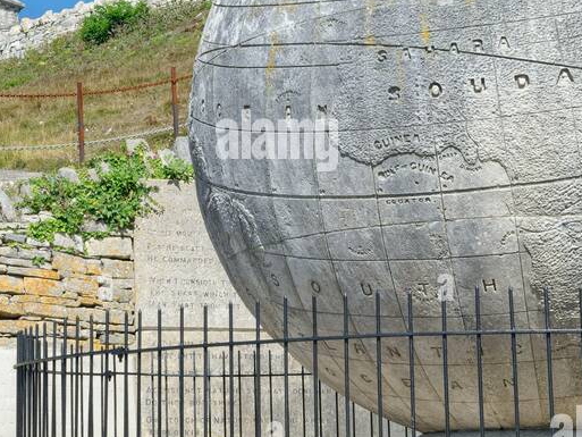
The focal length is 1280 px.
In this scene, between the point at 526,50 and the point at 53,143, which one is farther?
the point at 53,143

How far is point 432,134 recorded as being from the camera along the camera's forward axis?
249 inches

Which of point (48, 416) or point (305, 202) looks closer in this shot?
point (305, 202)

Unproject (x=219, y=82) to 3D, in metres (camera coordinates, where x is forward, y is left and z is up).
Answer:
(7.13, 0.40, 0.76)

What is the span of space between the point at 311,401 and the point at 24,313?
322cm

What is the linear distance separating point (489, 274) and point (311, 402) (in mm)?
7592

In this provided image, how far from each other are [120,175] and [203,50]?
6598mm

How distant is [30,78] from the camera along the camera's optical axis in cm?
3358

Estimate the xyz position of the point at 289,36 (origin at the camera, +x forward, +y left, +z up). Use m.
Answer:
(6.74, 0.01, 0.96)

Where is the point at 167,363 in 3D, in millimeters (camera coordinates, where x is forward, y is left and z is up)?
(13941, 1351, -1584)

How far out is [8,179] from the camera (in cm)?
1567

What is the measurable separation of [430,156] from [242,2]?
153 centimetres

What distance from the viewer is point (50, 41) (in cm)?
3832

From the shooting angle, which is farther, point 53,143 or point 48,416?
point 53,143

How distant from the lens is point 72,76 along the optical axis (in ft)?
105

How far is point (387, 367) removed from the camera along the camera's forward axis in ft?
23.0

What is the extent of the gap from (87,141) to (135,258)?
6064mm

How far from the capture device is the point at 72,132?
2077cm

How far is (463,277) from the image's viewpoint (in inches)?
254

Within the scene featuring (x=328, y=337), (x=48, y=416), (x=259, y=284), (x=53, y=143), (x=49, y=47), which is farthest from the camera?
(x=49, y=47)

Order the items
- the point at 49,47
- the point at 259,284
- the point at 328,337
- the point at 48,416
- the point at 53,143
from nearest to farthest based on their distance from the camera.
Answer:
the point at 328,337 → the point at 259,284 → the point at 48,416 → the point at 53,143 → the point at 49,47

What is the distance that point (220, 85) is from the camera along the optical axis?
711 cm

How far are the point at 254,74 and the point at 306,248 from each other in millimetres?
980
